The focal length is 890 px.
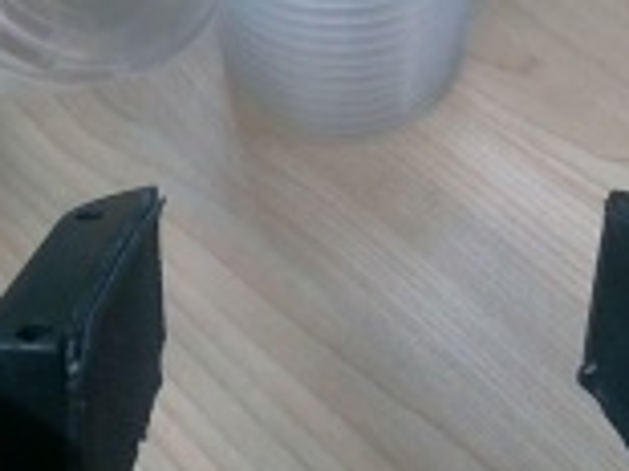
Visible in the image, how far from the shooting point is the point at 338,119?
237mm

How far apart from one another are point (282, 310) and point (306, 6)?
76 millimetres

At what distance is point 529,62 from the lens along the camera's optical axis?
0.26 meters

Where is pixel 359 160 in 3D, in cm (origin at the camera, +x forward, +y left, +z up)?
(24.4, -1.2, 2.1)

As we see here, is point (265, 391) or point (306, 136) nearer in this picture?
point (265, 391)

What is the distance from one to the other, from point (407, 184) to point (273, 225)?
1.50 inches

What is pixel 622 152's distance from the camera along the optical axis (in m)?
0.24

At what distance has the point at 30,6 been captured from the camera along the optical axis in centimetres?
9.8

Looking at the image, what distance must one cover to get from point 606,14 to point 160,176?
142 millimetres

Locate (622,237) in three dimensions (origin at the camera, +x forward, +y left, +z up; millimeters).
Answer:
(96, -33, 0)

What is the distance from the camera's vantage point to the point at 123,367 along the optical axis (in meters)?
0.09

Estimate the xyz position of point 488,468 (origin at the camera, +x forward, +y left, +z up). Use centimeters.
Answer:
(20.5, -4.0, -5.4)

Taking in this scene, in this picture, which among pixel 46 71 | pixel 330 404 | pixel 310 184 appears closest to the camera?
pixel 46 71

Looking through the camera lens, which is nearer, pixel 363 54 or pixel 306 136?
pixel 363 54

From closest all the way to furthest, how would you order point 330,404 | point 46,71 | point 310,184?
point 46,71
point 330,404
point 310,184

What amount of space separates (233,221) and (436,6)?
0.251ft

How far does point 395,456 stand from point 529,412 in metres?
0.03

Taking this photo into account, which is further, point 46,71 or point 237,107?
point 237,107

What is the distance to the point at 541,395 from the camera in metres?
0.21

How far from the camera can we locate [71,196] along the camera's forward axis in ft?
0.79

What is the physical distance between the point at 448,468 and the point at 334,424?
2.8cm

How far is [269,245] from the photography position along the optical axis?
0.763 feet

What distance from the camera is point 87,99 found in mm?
256
